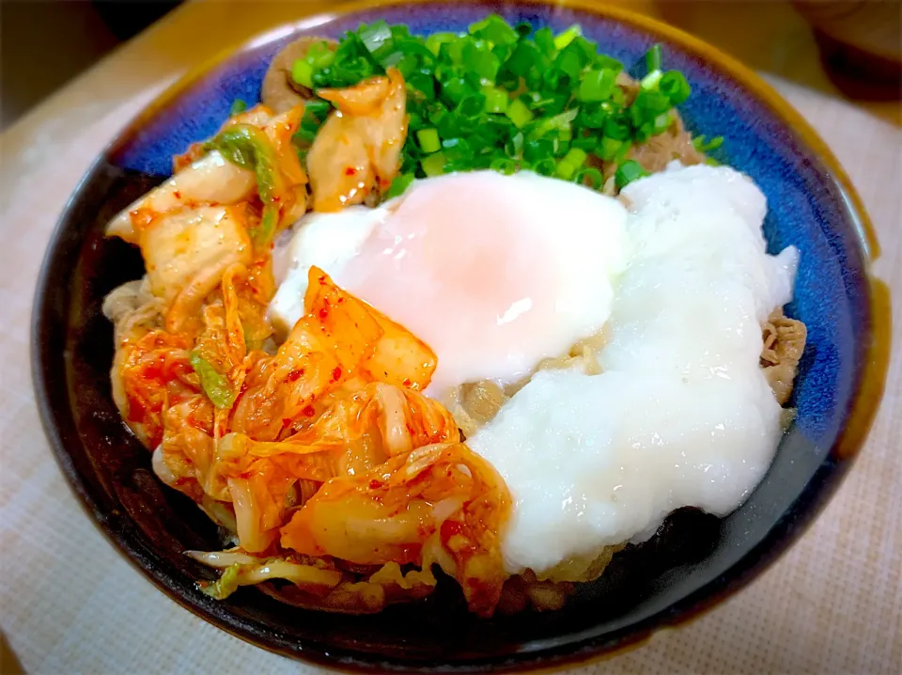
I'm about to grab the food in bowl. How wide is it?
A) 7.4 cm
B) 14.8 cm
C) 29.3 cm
B
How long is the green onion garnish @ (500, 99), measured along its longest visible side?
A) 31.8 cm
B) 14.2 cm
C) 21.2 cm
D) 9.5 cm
D
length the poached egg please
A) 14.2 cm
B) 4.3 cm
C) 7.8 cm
C
